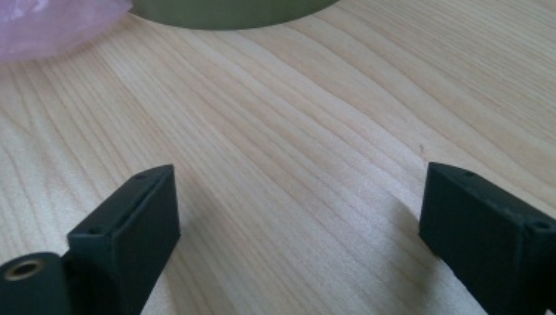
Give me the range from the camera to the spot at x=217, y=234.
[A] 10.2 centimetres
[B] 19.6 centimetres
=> A
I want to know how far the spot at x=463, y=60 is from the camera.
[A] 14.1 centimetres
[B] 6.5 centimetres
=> A
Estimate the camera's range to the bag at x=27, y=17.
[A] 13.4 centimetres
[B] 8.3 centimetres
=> A
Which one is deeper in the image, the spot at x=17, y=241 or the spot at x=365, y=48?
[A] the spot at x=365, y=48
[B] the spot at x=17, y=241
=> A
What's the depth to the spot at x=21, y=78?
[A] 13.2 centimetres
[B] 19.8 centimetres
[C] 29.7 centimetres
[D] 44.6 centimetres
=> A
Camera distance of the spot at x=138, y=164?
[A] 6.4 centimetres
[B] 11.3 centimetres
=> B
